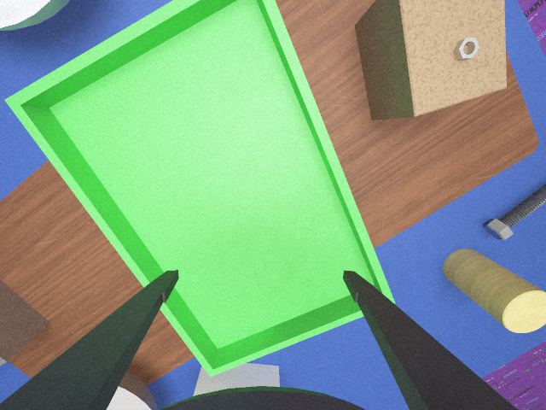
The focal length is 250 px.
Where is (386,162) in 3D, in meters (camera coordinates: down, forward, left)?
(-0.038, 0.224, -0.102)

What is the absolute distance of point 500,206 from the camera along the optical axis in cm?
23.9

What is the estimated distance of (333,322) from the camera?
240mm

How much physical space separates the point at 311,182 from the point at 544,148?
21.0 cm

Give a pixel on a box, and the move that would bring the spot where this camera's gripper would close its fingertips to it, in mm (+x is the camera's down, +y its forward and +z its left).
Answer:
(425,55), offset (-124, -9, -92)

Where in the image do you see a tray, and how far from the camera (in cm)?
(210, 174), 22.1 cm

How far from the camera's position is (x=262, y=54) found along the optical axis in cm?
19.5

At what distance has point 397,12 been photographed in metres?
0.14

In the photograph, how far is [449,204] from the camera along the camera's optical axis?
238 millimetres

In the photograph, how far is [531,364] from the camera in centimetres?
129.0

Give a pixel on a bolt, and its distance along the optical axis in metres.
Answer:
(515, 215), 0.229 metres

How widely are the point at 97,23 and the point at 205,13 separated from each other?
0.08m

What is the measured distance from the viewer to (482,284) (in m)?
0.21

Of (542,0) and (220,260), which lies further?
(542,0)

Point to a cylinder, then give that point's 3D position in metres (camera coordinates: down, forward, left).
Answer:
[497,290], at (0.068, 0.199, -0.178)

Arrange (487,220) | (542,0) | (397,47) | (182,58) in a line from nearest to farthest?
(397,47) → (182,58) → (487,220) → (542,0)

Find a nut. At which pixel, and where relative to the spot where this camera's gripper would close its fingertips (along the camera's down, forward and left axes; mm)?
(471, 49), offset (-127, -12, -115)

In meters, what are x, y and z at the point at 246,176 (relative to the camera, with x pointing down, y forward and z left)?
(-0.025, 0.222, 0.023)

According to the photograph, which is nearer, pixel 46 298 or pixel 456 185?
pixel 456 185

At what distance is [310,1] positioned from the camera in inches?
7.37

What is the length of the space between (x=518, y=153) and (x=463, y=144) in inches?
2.04

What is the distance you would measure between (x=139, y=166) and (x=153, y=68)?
79mm
